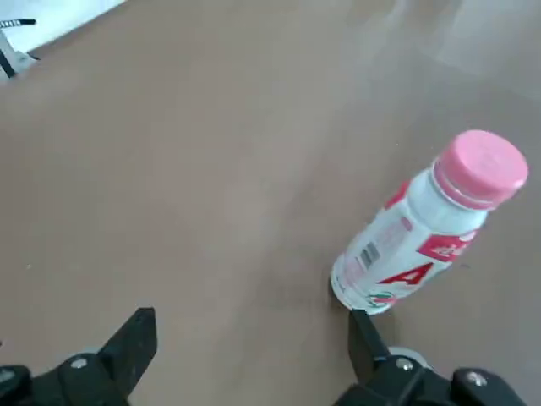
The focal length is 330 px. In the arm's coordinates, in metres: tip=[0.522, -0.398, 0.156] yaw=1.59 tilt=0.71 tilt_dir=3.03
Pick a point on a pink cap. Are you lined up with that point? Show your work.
Pink cap: at (479, 171)
Going straight down, the gripper lands at: (245, 361)
Error right in the image ≈ 0.109 m
Error up in the image ≈ 0.063 m
Image right, in the arm's axes = (cos(yaw), sin(yaw)) = (cos(1.59), sin(1.59)) = (-0.019, 1.000)
Image up, in the arm's axes = (-sin(yaw), cos(yaw)) = (-1.000, -0.019)
Move = error right × image right + error up × image up = 0.109 × (-0.019, 1.000) + 0.063 × (-1.000, -0.019) = (-0.065, 0.108) m
New position = tip + move = (0.522, -0.398) + (-0.065, 0.108) = (0.457, -0.290) m
Distance to move = √((-0.065)² + 0.108²) = 0.126 m
Lined up (within 0.02 m)? 0.126 ≥ 0.02, so no
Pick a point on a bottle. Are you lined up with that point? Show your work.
Bottle: at (436, 213)
Going straight down, the gripper lands at: (245, 361)
Error right in the image ≈ 0.102 m
Error up in the image ≈ 0.057 m
Image right, in the arm's axes = (cos(yaw), sin(yaw)) = (cos(1.59), sin(1.59)) = (-0.019, 1.000)
Image up, in the arm's axes = (-sin(yaw), cos(yaw)) = (-1.000, -0.019)
Move = error right × image right + error up × image up = 0.102 × (-0.019, 1.000) + 0.057 × (-1.000, -0.019) = (-0.059, 0.101) m
New position = tip + move = (0.522, -0.398) + (-0.059, 0.101) = (0.463, -0.297) m
Distance to move = √((-0.059)² + 0.101²) = 0.117 m
Lined up (within 0.02 m)? 0.117 ≥ 0.02, so no
